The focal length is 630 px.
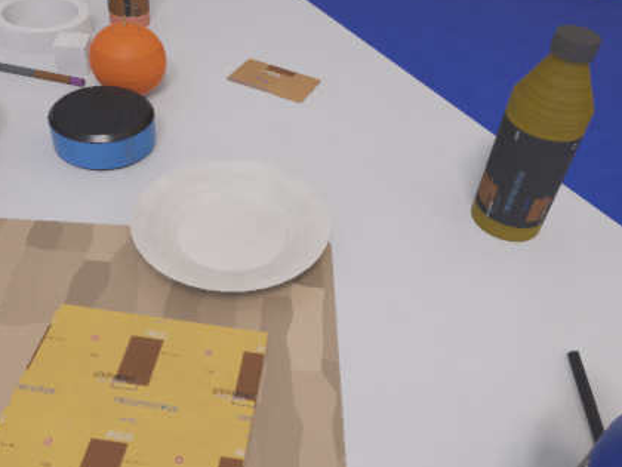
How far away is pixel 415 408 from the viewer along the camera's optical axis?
38.5 centimetres

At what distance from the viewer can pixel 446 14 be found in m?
2.614

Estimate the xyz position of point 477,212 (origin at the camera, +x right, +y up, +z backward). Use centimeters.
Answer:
(13.6, 1.7, -51.5)

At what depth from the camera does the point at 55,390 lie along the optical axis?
1.179ft

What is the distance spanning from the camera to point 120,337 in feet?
1.282

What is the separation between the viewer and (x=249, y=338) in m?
0.399

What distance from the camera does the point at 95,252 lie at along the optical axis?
1.489 ft

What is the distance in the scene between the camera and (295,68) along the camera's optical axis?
0.683 metres

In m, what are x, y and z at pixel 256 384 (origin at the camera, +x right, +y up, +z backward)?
(-0.032, -0.089, -0.375)

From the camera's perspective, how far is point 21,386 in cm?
35.9
